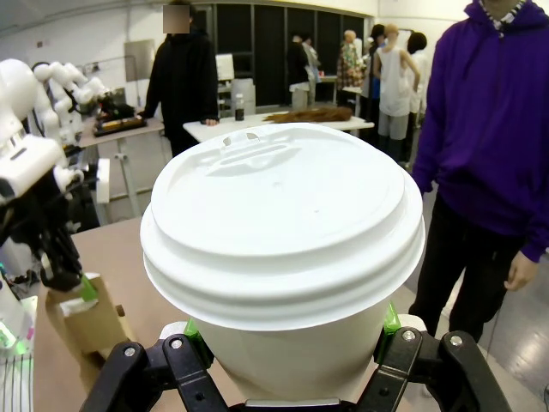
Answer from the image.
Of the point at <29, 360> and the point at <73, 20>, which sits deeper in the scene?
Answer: the point at <73, 20>
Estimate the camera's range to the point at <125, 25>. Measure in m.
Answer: 4.84 m
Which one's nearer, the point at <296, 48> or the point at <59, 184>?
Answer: the point at <59, 184>
